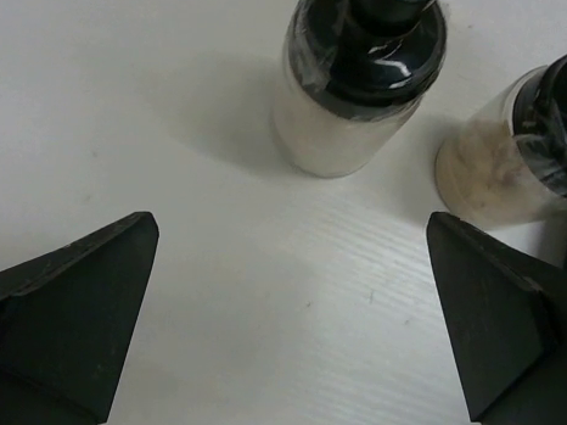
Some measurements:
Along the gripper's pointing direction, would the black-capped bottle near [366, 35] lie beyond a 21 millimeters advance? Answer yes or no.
yes
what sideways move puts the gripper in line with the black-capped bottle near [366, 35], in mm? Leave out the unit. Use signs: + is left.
-25
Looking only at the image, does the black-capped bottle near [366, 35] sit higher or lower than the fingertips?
higher
